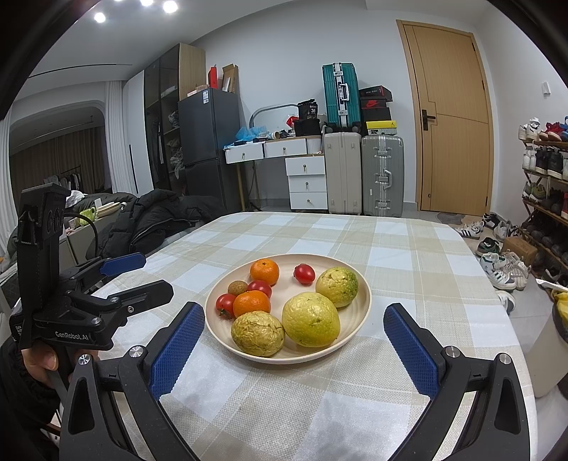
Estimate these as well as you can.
If I drew a straight line from point (289, 162) to point (224, 382), how long would it be?
1) 3.675m
2) 6.179m
3) 2.185m
4) 10.390m
3) 2.185m

Please report the distance between the lens and point (224, 382).
1) 0.171m
2) 0.085m
1) 0.171m

In this image, is point (378, 102) over 3m away from the camera?
1) No
2) Yes
1) No

Looking at this photo, what's the depth of point (188, 294)?
1) 0.310m
2) 0.161m
3) 0.595m
1) 0.310m

How far does the camera sit from point (297, 215)?
1) 2.886m
2) 1.353m
3) 0.634m
4) 0.297m
3) 0.634m

Next: point (351, 377) or point (205, 132), which is closer to the camera?
1) point (205, 132)
2) point (351, 377)
2) point (351, 377)

